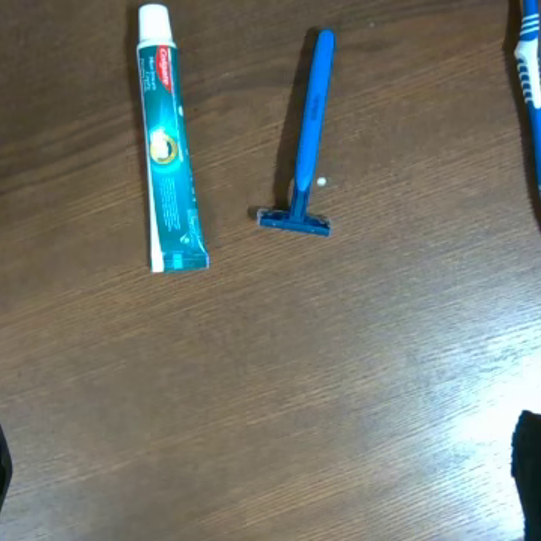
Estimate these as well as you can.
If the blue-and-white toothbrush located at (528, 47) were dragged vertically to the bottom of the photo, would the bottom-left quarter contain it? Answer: no
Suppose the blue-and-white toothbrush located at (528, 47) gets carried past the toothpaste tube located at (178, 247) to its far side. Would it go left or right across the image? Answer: left
